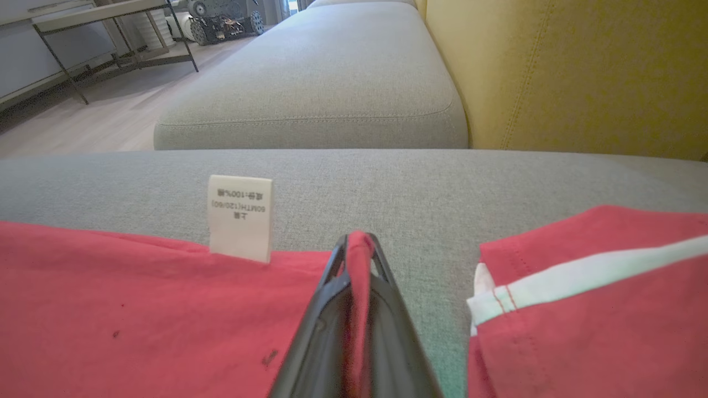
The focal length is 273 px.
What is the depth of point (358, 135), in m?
0.42
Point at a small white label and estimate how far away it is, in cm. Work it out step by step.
Position in the image: (241, 218)
Endpoints: (237, 257), (241, 177)
Size in pixels = √((241 - 237)² + (257 - 177)²) = 80 px
Real size ≈ 3.2 cm
Distance = focal length × real size / size in pixels = 273 × 3.2 / 80 = 10.9 cm
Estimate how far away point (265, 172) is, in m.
0.24
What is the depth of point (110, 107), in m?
1.56
